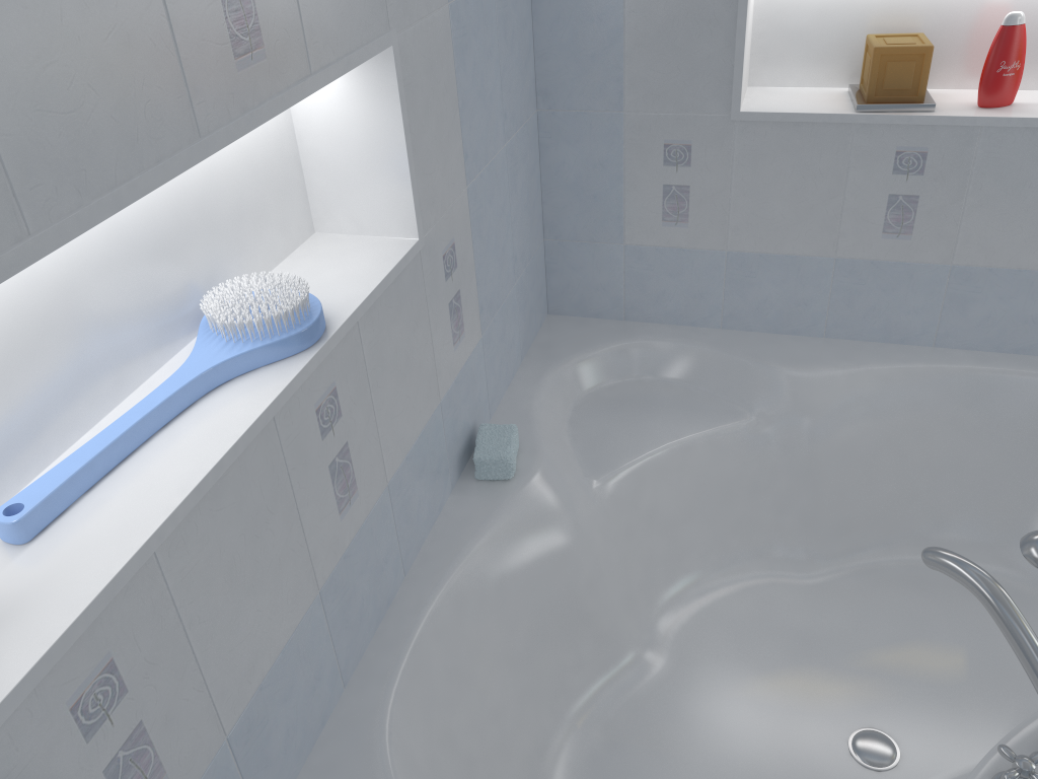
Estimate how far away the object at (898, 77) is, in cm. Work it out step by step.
Edges: (852, 101), (934, 101)
True size: about 17.8 cm
Size in the image = 934 - 852 = 82 px
Focal length: about 900 px
Distance = focal length * true size / size in the image = 900 * 17.8 / 82 = 195.4 cm
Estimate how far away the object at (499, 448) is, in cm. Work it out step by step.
Edges: (495, 423), (495, 481)
True size: about 12.1 cm
Size in the image = 481 - 423 = 58 px
Distance = focal length * true size / size in the image = 900 * 12.1 / 58 = 187.8 cm
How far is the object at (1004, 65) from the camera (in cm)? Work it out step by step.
Edges: (1018, 11), (993, 107)
True size: about 20.7 cm
Size in the image = sqrt((1018 - 993)^2 + (107 - 11)^2) = 99 px
Distance = focal length * true size / size in the image = 900 * 20.7 / 99 = 188.2 cm
